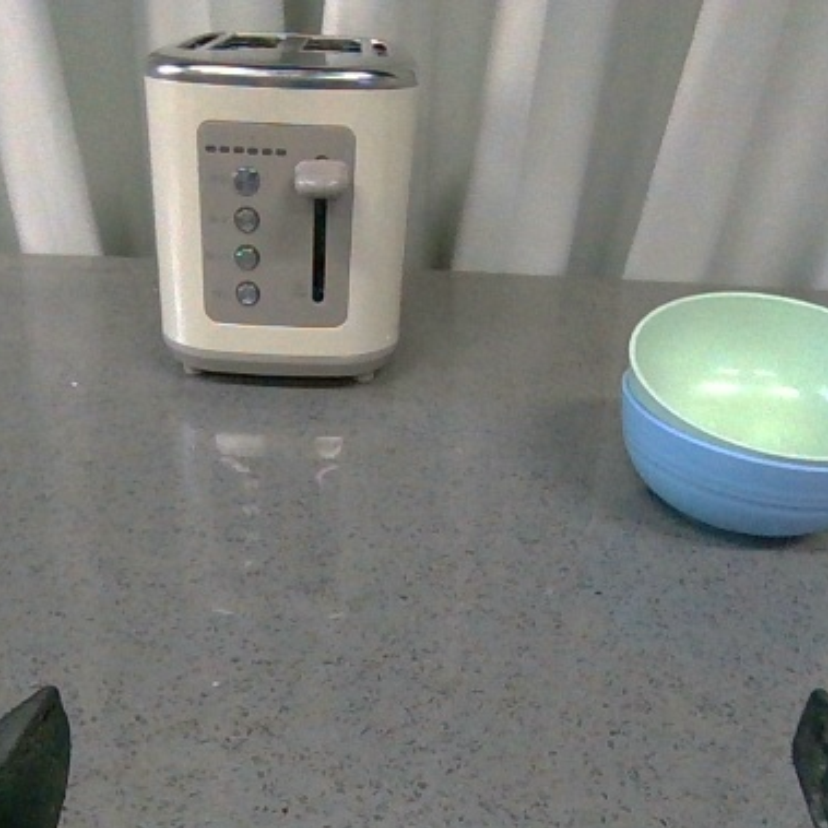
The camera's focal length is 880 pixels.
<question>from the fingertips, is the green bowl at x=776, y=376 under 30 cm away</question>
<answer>Nope.</answer>
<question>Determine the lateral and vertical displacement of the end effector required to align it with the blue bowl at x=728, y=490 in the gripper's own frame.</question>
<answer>Right 16.2 cm; down 10.5 cm.</answer>
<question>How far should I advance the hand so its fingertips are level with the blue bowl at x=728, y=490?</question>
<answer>26.6 cm.</answer>
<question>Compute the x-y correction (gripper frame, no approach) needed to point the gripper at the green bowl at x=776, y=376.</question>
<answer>Right 22.1 cm; down 8.6 cm.</answer>
